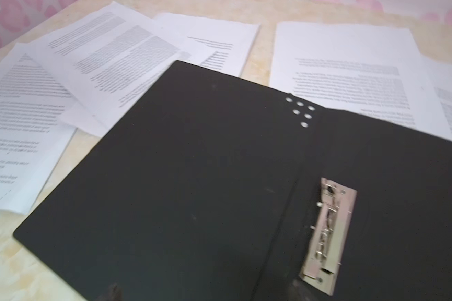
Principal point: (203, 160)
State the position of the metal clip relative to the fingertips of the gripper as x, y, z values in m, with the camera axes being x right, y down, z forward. 0.099, 0.033, 0.102
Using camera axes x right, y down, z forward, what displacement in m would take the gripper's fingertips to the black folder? -0.021, -0.005, 0.139
